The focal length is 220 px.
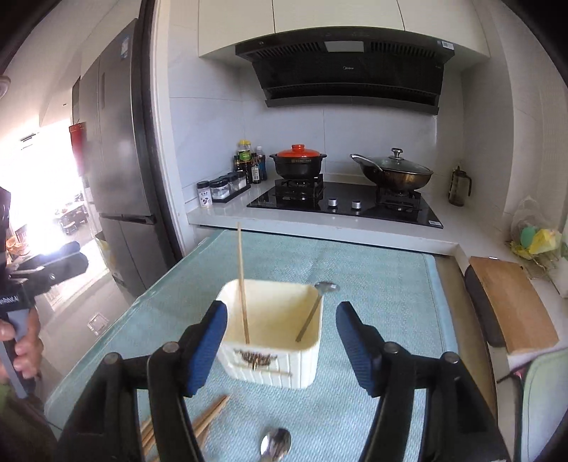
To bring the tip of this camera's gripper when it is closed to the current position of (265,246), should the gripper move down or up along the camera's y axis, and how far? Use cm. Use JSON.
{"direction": "up", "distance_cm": 3.4}

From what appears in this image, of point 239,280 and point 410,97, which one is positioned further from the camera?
point 410,97

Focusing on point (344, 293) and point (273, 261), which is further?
point (273, 261)

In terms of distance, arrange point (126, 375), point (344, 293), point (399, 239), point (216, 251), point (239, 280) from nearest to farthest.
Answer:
point (126, 375), point (239, 280), point (344, 293), point (399, 239), point (216, 251)

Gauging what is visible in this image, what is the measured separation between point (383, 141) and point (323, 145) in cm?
33.1

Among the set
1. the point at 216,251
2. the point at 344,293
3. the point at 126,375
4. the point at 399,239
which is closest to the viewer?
the point at 126,375

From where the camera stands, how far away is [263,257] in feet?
2.125

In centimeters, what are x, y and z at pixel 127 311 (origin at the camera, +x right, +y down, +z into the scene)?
(-40.7, 17.5, 45.8)

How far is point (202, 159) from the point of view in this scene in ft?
2.999

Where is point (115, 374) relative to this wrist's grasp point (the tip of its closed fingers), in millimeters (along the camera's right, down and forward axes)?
(-59, 8, -80)

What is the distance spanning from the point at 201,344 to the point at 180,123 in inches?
36.64

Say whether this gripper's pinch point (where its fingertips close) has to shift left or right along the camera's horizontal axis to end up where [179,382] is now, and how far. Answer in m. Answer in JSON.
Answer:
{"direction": "left", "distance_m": 0.034}

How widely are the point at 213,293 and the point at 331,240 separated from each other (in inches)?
15.61

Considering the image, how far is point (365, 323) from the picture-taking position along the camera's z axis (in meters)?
0.411

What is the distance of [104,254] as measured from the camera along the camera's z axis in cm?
154.6

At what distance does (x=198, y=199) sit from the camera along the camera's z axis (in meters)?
0.927

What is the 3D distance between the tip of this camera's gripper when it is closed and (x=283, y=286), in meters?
0.228

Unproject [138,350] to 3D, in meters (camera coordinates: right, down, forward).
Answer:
(-0.310, 0.229, 0.361)

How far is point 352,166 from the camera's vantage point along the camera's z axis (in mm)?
1092

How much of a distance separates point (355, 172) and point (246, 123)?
0.703 metres

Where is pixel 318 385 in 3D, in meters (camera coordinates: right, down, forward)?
(0.063, 0.232, 0.307)

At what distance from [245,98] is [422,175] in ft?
3.457

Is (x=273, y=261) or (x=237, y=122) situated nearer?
(x=273, y=261)

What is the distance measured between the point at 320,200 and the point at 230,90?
2.666 ft

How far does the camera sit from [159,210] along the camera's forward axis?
2.761ft

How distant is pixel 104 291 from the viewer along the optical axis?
1761 millimetres

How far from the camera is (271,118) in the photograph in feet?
3.614
